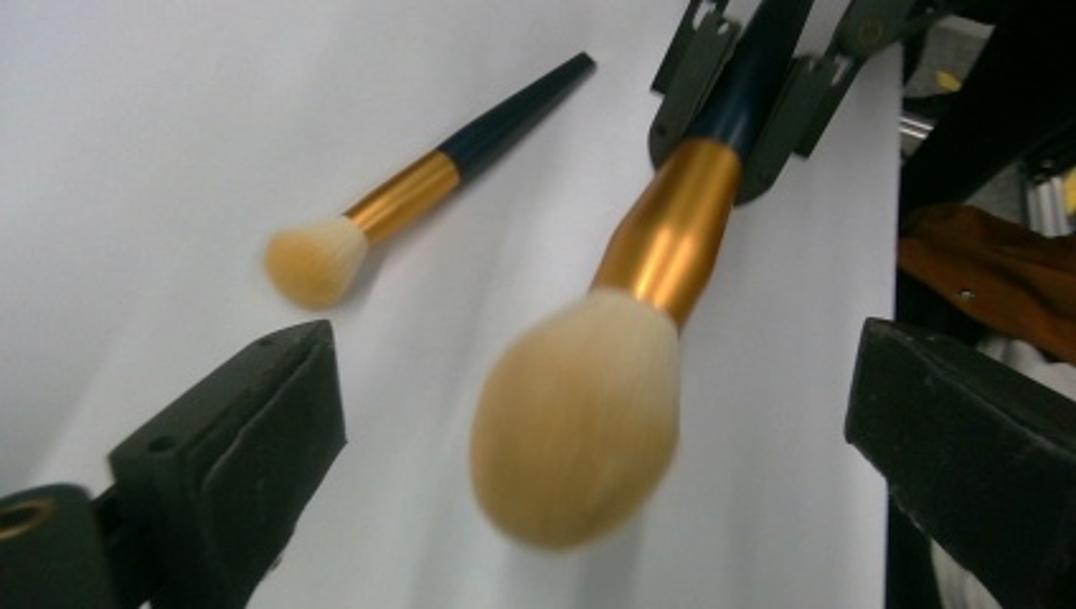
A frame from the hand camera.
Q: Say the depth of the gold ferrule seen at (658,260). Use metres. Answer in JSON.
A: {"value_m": 0.118}
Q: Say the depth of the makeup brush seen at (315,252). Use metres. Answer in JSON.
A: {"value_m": 0.184}
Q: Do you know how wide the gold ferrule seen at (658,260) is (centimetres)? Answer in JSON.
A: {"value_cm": 2.0}
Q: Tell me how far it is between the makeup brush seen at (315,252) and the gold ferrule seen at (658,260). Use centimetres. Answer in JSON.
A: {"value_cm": 12.0}
